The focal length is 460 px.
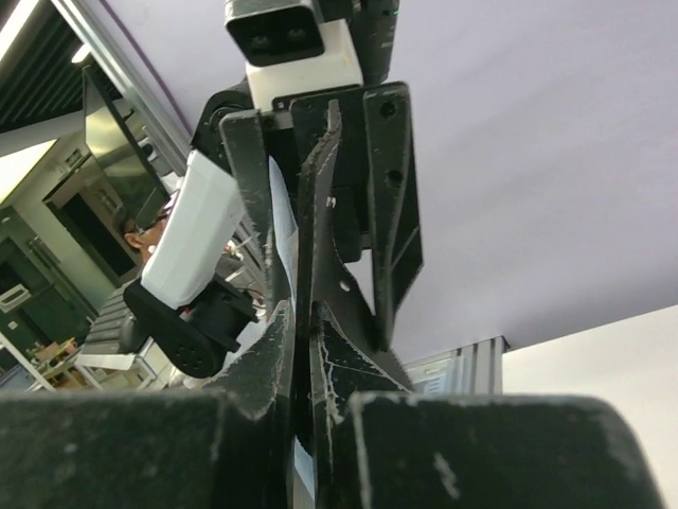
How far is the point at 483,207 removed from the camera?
26.31 inches

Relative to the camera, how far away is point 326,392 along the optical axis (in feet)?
0.249

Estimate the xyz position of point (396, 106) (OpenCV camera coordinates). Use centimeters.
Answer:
(2.7, -7.0, 21.9)

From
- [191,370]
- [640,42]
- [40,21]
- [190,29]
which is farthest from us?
[40,21]

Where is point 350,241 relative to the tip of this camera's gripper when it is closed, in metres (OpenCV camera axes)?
(0.018, -0.025, 0.120)

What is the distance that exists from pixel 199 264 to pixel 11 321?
16.056ft

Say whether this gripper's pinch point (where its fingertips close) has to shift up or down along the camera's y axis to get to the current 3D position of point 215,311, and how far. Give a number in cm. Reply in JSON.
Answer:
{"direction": "down", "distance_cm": 4.3}

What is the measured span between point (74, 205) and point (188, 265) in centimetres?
481.7

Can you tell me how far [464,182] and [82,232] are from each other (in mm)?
4784

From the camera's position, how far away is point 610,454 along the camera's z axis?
0.033 metres

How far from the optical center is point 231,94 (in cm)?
31.9

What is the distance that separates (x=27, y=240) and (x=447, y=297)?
4831 mm

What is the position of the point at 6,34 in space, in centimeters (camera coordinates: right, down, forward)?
(-213.8, -141.7, 278.5)

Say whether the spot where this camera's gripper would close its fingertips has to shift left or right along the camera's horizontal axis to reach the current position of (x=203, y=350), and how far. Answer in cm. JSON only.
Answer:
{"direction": "left", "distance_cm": 12.5}

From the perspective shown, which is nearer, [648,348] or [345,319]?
[345,319]

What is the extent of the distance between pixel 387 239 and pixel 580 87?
0.470 meters

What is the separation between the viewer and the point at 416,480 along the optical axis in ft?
0.101

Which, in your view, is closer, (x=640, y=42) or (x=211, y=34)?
(x=640, y=42)

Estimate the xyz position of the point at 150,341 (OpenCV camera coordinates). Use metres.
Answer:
(-0.256, 0.118, 0.603)

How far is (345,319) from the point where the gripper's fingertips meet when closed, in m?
0.043

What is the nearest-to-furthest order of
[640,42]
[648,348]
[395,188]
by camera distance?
[395,188] < [640,42] < [648,348]

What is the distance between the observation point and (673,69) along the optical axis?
20.80 inches

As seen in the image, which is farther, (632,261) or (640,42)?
(632,261)

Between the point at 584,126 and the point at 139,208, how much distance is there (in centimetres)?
68.7

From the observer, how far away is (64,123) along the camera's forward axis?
4.269 metres

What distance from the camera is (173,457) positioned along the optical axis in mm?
31

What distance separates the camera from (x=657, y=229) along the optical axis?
2.014ft
